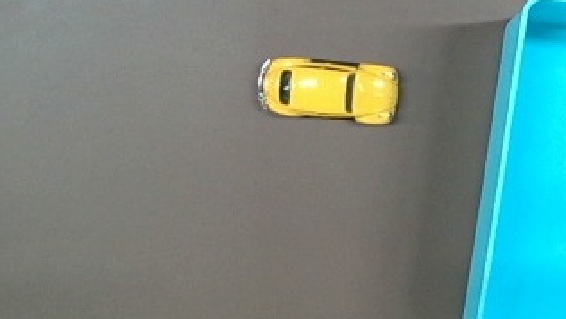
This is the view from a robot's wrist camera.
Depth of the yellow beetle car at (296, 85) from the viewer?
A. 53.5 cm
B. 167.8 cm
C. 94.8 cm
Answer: A
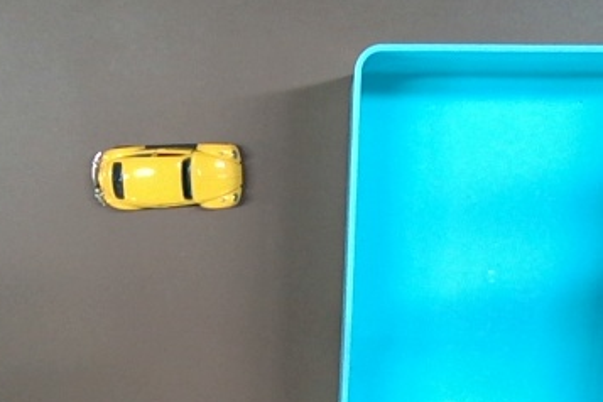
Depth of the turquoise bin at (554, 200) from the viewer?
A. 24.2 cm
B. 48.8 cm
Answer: B
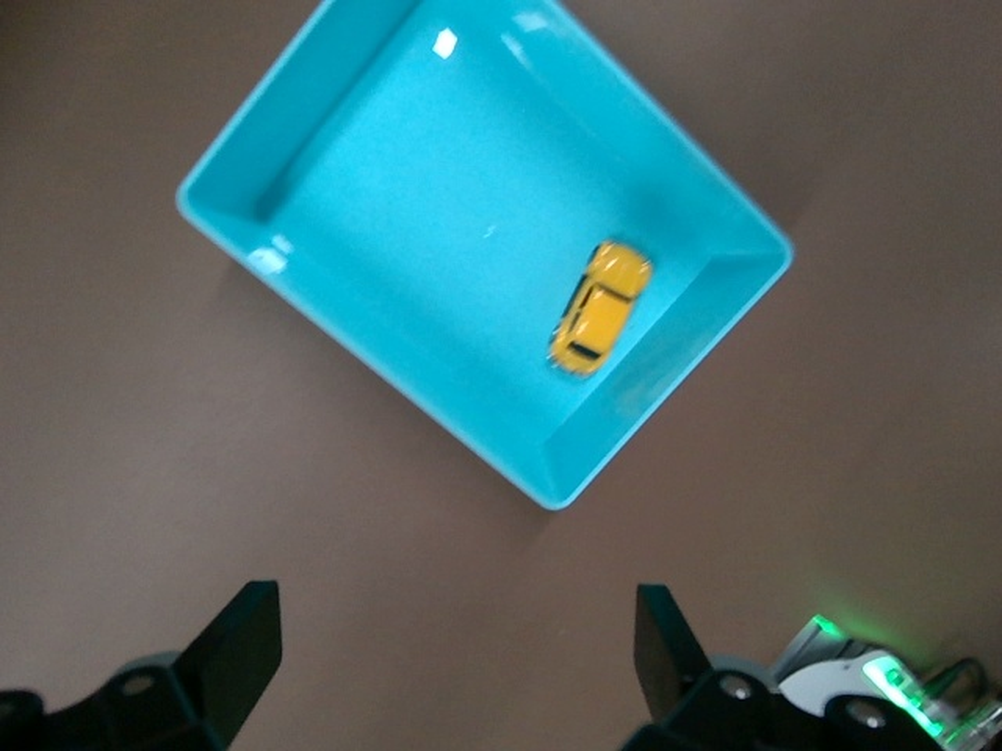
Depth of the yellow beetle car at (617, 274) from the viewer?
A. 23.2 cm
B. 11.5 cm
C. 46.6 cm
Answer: C
